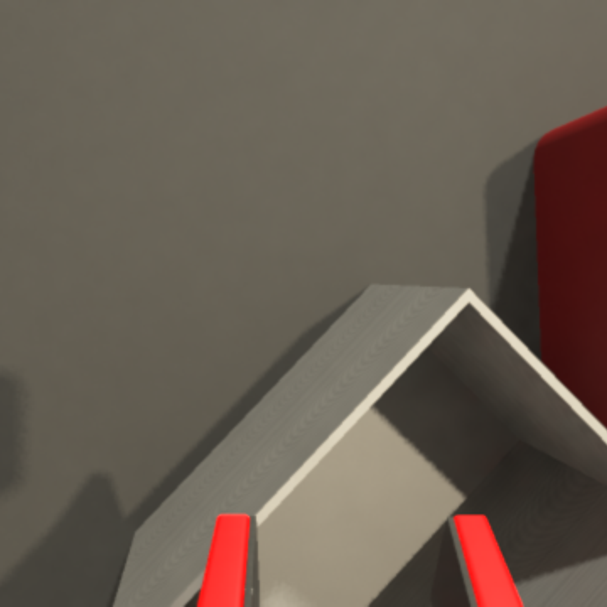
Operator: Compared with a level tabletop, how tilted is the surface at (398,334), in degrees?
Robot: 90 degrees
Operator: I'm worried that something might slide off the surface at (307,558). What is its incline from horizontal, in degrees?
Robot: 0 degrees
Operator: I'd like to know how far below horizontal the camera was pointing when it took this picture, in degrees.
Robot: 81 degrees
